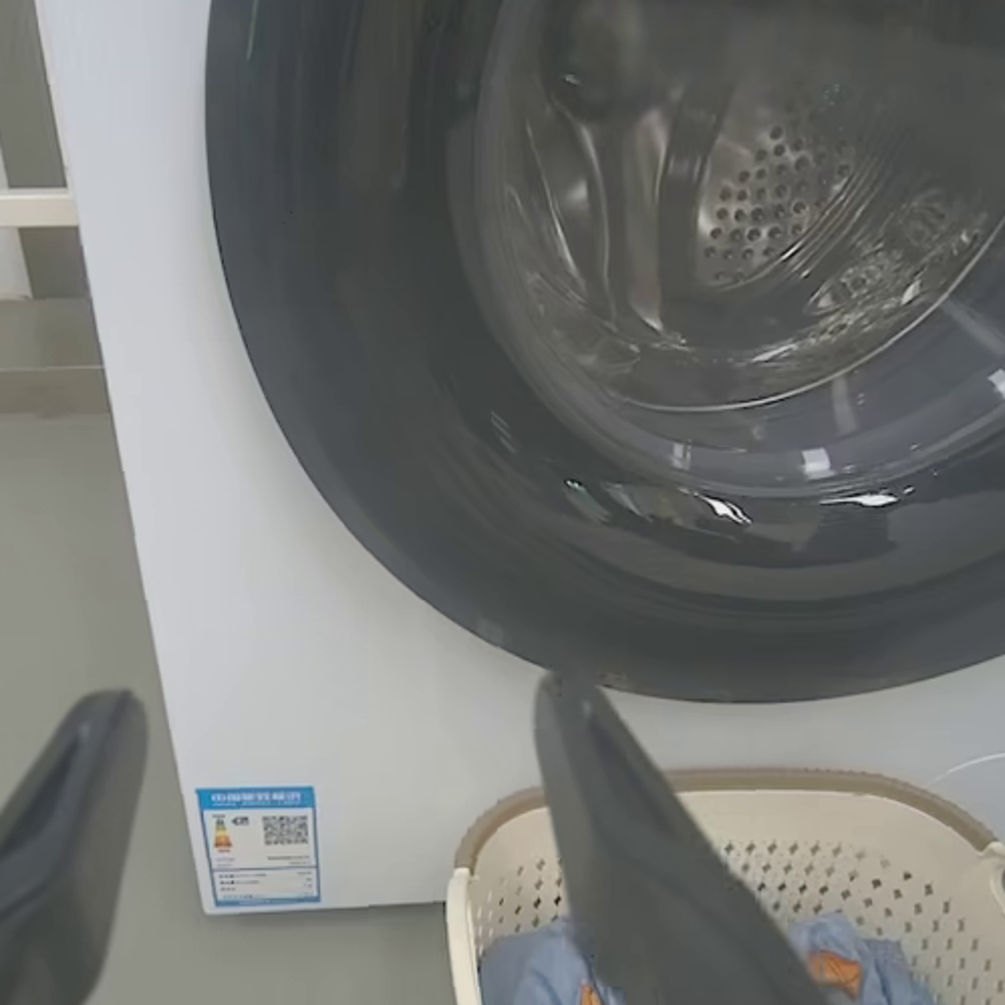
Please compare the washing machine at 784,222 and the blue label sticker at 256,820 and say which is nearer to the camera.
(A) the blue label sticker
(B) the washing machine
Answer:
B
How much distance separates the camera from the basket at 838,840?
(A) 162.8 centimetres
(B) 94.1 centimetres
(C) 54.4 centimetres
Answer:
C
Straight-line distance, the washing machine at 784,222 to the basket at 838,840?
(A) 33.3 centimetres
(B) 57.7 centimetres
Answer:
A
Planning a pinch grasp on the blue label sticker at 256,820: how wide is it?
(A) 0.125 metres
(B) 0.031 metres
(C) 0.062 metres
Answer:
C
